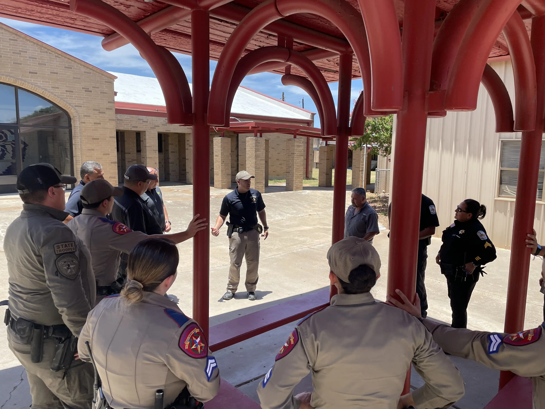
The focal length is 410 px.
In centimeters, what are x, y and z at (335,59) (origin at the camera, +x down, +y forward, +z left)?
(-175, 495, -76)

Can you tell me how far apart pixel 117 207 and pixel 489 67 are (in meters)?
3.24

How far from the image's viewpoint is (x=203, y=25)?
312cm

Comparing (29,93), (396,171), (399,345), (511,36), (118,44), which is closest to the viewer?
(399,345)

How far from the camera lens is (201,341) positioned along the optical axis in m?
1.65

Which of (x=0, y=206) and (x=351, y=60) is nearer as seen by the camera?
(x=351, y=60)

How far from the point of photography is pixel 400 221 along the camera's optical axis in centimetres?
203

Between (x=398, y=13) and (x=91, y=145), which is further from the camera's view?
(x=91, y=145)

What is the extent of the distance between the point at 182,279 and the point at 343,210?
10.4ft

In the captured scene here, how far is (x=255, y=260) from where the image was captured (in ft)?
18.7

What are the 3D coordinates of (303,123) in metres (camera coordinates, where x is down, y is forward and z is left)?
(-4.90, 24.84, -1.87)

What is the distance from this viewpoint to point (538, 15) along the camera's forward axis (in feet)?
9.21

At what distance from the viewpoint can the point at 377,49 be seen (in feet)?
5.72

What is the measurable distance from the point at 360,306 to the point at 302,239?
324 inches

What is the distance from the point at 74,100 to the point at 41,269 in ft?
47.6

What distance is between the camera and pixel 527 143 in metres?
2.96

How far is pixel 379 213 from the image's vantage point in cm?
1387

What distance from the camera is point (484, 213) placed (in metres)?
4.14

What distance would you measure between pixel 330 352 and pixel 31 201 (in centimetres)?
187

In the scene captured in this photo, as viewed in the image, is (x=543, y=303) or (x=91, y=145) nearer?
(x=543, y=303)

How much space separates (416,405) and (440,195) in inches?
323

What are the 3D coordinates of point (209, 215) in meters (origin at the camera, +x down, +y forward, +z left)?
(0.09, 3.26, 0.50)

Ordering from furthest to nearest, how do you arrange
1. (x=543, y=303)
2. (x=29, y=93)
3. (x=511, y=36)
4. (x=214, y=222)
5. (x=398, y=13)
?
(x=29, y=93) → (x=214, y=222) → (x=543, y=303) → (x=398, y=13) → (x=511, y=36)
